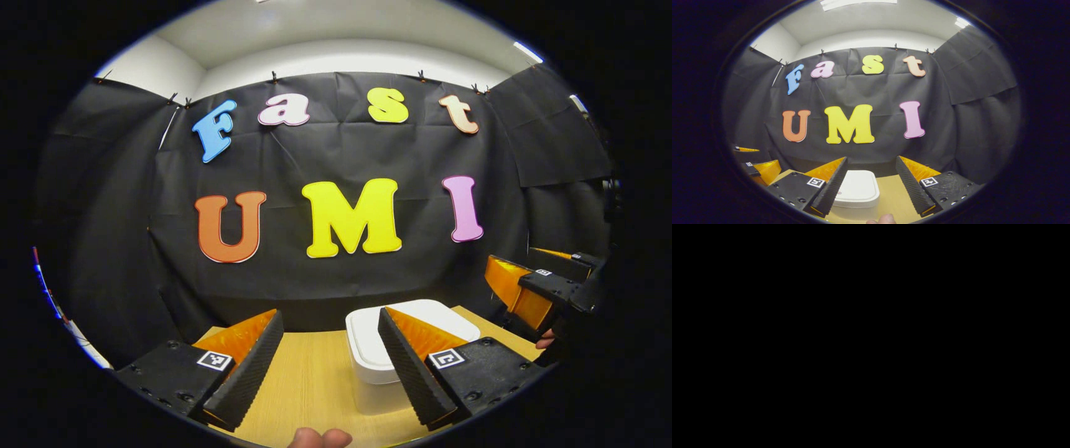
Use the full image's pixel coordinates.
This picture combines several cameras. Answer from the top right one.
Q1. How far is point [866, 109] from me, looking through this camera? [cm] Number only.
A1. 68.6

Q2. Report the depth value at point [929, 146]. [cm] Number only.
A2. 64.8

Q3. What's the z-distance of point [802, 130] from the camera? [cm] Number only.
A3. 63.6

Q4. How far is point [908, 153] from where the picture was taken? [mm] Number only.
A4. 642

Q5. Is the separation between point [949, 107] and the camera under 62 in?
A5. yes

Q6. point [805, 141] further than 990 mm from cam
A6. no

